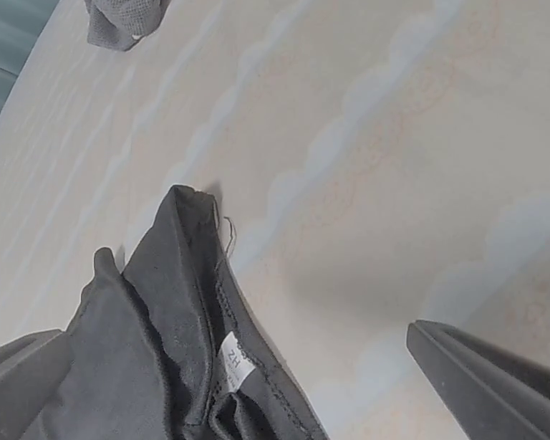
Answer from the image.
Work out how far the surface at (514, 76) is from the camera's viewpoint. It's about 10.6 cm away.
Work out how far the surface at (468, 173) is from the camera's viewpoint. It's about 11.3 cm away.
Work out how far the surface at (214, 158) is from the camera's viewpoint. It's about 20.1 cm away.
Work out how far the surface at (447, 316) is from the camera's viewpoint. It's about 11.0 cm away.
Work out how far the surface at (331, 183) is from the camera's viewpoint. It's about 14.8 cm away.
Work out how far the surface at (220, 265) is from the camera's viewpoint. It's about 17.9 cm away.
